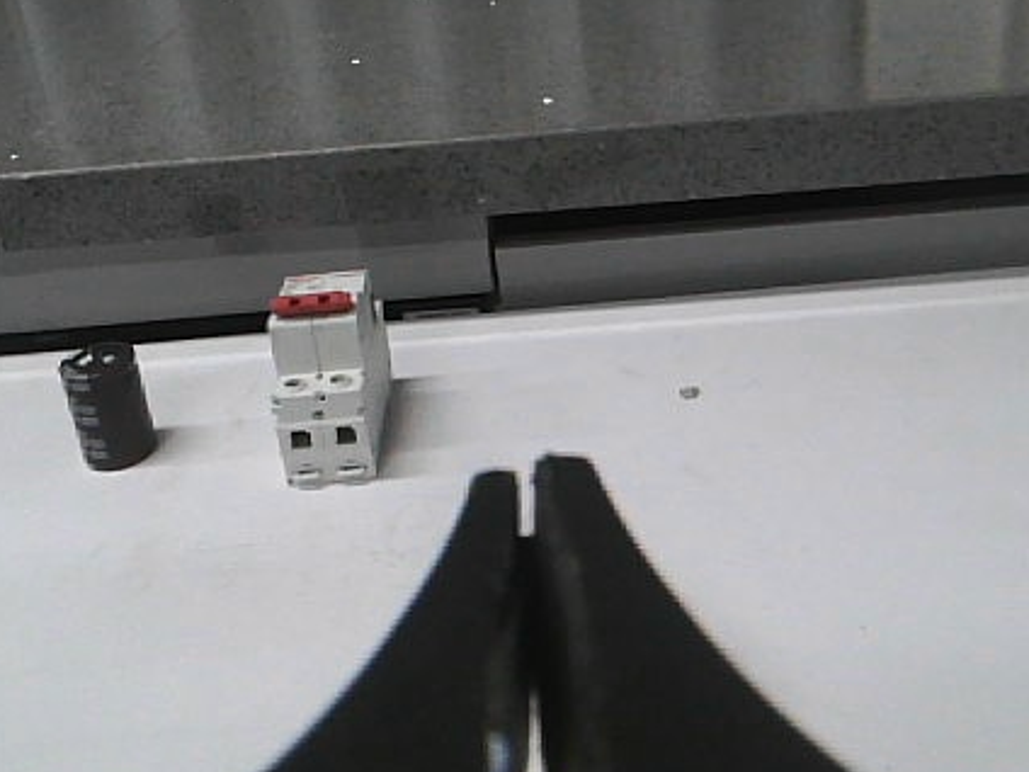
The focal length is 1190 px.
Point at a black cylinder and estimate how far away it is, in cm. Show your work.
Position in the image: (100, 377)
Endpoints: (92, 345), (124, 467)
Apparent size = sqrt((124 - 92)^2 + (467 - 345)^2) = 126 px
Actual size ≈ 5.2 cm
Distance = focal length * actual size / apparent size = 1190 * 5.2 / 126 = 49.1 cm
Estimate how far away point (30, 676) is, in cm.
39.2
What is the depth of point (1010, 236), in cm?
58.8
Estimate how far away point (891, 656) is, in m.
0.365
